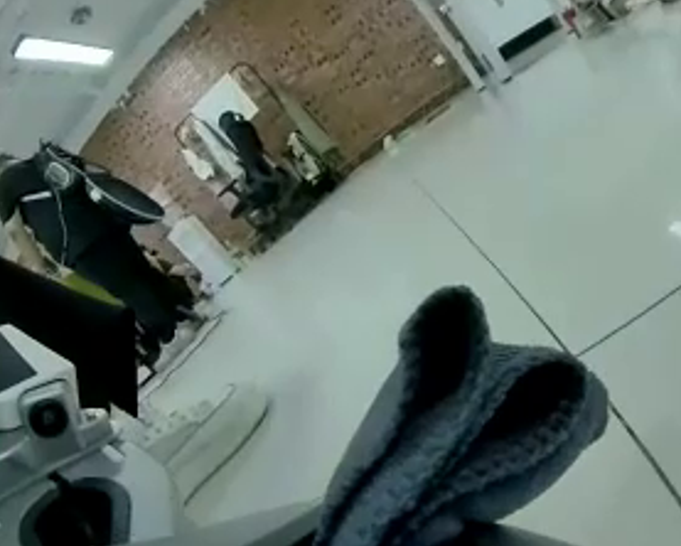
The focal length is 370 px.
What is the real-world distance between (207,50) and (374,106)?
1.928 metres

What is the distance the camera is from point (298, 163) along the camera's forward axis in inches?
141.28

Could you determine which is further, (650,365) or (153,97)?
(153,97)

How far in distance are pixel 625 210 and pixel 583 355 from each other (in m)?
0.176

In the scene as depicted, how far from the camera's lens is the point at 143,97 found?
392.7cm

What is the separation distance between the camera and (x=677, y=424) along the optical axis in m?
0.127

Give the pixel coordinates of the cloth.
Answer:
[451,436]

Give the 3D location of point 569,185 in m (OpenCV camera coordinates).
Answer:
(0.274, -0.113, 0.406)

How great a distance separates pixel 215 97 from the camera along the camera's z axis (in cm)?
380.6

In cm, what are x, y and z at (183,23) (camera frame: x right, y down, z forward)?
(-175.6, -279.3, 370.8)

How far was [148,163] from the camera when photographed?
4.068 meters

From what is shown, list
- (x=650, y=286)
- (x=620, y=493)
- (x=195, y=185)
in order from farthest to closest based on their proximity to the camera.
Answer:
(x=195, y=185) → (x=650, y=286) → (x=620, y=493)

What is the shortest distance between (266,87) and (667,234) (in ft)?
13.509

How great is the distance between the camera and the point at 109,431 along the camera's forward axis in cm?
16.7

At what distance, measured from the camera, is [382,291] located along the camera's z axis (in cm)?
55.0

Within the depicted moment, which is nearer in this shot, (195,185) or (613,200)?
(613,200)

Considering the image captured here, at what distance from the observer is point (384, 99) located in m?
3.816

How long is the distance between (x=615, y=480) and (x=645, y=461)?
0.055 feet
